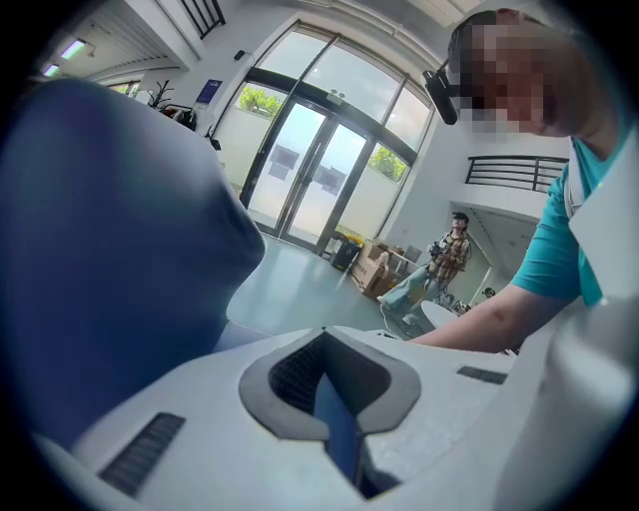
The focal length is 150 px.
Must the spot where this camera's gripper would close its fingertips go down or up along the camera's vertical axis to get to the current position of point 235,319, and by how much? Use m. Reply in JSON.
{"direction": "down", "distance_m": 0.408}

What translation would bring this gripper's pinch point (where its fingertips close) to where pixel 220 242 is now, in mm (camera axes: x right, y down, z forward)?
(-179, -71, 118)

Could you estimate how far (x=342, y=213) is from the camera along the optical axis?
2736 millimetres

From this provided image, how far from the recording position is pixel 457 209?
2722mm

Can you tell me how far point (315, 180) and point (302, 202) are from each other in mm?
453

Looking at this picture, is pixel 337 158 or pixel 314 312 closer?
pixel 314 312

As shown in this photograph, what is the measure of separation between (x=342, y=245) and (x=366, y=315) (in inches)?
50.36

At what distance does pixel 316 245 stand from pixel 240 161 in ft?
6.731

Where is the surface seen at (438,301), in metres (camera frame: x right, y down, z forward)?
(3.561, 1.506, 3.728)

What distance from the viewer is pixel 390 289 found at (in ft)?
7.271

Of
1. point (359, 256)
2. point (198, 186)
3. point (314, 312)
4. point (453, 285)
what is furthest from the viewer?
point (453, 285)

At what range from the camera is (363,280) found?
2.248m

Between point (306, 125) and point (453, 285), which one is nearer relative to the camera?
point (306, 125)

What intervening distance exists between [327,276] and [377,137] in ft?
8.849

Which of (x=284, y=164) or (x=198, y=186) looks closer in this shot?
(x=198, y=186)

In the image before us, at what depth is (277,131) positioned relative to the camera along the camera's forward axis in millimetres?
2094

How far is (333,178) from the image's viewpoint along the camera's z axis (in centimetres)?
253.0

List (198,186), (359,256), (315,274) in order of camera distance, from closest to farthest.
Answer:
1. (198,186)
2. (315,274)
3. (359,256)

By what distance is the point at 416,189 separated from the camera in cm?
248.6

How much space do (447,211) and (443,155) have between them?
4.004 feet

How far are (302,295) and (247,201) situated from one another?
194.6cm

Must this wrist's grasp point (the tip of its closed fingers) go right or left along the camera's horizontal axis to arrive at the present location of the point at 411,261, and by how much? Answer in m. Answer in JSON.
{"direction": "right", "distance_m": 1.521}

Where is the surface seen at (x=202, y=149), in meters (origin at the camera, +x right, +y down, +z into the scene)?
(-0.178, -0.155, 0.164)

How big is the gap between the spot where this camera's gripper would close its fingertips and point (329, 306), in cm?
152.8

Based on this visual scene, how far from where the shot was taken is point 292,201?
8.317 feet

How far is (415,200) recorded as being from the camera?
8.386 ft

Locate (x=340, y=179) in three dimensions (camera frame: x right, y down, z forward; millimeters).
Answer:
(367, -1325, 2550)
